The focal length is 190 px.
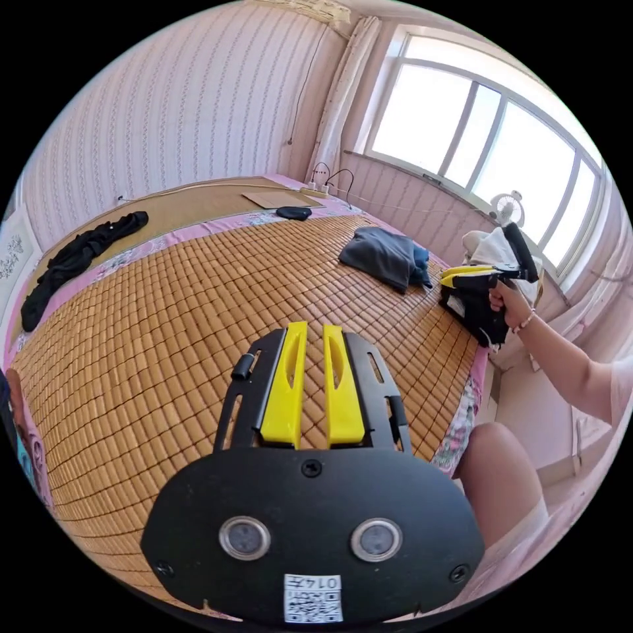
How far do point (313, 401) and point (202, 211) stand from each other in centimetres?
98.2

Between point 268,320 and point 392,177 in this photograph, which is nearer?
point 268,320

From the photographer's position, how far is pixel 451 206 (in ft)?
3.569

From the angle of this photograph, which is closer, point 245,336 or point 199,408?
point 199,408

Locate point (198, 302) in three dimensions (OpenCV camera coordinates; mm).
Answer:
(-282, -49, 384)

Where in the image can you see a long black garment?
(73, 260)

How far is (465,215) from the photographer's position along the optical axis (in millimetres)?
1045

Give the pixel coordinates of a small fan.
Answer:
(508, 206)

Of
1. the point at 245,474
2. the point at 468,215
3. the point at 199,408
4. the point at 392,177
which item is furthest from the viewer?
the point at 392,177

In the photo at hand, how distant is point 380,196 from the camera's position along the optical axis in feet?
4.839

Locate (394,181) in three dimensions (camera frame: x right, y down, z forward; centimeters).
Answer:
(69.5, -128.2, 130.7)

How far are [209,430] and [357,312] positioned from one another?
1.351 feet

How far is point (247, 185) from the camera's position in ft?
3.598

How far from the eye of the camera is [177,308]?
0.358m

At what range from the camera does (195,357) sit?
30.4 centimetres

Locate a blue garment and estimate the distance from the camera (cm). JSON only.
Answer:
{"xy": [420, 262], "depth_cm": 61.4}

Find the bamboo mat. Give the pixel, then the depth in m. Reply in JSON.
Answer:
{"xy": [164, 343], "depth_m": 0.301}

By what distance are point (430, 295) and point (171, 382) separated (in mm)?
800

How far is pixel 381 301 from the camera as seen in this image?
0.526 meters

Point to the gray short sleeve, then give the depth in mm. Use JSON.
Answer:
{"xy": [383, 254], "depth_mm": 597}

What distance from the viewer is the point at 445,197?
3.565 ft

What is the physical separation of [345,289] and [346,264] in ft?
0.456
